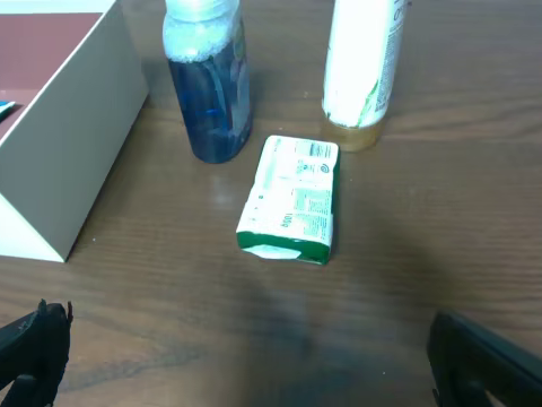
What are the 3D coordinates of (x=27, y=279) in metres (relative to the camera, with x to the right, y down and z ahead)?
(-0.160, 0.050, 0.230)

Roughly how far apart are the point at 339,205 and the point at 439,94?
0.16 meters

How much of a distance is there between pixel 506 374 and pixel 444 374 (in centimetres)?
2.3

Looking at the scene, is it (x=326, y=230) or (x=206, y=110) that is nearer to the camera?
(x=326, y=230)

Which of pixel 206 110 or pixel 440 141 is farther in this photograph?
pixel 440 141

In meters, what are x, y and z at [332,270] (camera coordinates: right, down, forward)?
(0.038, 0.042, 0.230)

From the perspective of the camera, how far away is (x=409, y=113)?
1.041 feet

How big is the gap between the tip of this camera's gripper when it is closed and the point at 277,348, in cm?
11.7

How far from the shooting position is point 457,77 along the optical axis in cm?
34.6

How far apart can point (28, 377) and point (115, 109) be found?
0.844 ft

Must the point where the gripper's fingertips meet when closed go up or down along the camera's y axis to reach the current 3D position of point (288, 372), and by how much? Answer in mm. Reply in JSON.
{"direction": "down", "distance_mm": 55}

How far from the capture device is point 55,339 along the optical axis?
0.09 meters

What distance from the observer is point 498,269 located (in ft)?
0.75

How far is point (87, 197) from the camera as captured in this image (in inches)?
10.20

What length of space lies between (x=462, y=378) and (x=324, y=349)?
0.12 metres

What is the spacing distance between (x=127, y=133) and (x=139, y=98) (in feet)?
0.14

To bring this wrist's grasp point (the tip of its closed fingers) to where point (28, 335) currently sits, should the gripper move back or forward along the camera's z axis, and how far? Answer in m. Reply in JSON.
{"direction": "back", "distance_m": 0.020}

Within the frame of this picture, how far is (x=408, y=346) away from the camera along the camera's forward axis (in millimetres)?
202

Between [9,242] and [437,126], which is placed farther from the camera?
[437,126]

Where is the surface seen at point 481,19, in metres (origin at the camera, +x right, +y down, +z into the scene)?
(0.227, -0.199, 0.408)

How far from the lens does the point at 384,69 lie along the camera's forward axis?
240 millimetres

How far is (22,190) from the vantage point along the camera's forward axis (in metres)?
0.20

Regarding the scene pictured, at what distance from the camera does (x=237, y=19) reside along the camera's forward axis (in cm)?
23.2

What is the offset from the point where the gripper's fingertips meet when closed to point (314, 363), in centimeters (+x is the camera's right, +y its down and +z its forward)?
(3.0, 5.1, 10.3)

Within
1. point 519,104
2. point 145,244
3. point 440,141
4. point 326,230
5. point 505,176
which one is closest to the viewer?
point 326,230

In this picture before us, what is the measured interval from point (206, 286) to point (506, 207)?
0.21m

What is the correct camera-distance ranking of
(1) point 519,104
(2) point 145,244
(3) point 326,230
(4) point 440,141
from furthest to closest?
(1) point 519,104
(4) point 440,141
(2) point 145,244
(3) point 326,230
